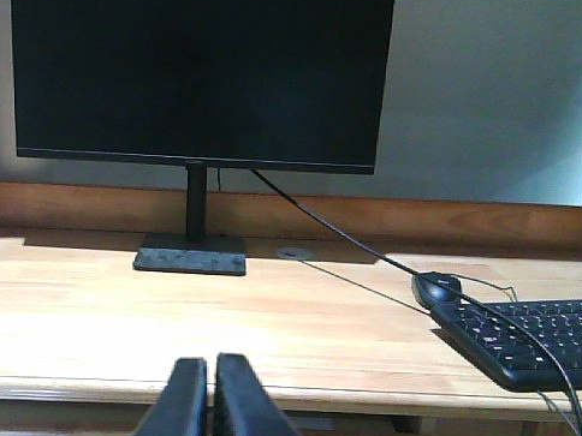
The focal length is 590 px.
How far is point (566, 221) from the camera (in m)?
1.089
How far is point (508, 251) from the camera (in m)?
1.076
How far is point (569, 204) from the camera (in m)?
1.135
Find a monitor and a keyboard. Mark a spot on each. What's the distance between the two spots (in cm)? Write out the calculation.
Monitor: pixel (200, 72), depth ≈ 85.4 cm
Keyboard: pixel (505, 347), depth ≈ 66.4 cm
Difference across the image ≈ 49.8 cm
Depth difference = 85.4 − 66.4 = 19.0 cm
Total distance = √(difference across the image² + depth difference²) = √(49.8² + 19.0²) = 53.3 cm
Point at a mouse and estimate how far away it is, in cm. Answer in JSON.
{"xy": [438, 290], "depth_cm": 81.6}
